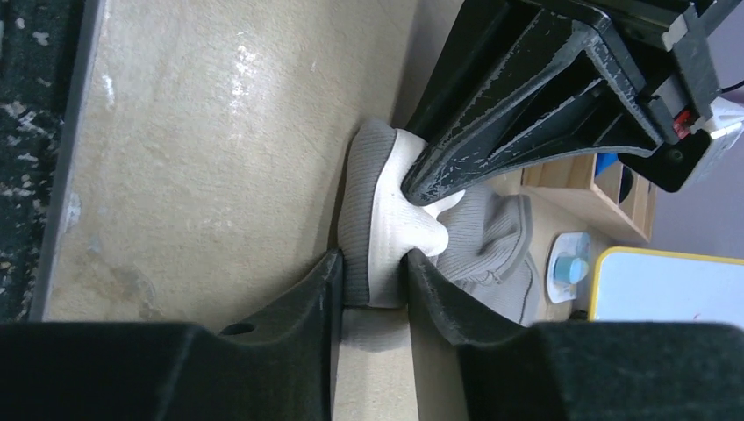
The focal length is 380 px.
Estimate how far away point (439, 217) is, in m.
0.180
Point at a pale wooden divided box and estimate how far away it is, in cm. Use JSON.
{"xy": [561, 180], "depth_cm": 27.6}
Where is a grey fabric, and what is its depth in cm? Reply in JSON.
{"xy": [373, 142], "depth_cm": 15.1}
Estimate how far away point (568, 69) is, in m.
0.135
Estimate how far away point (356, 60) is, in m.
0.154
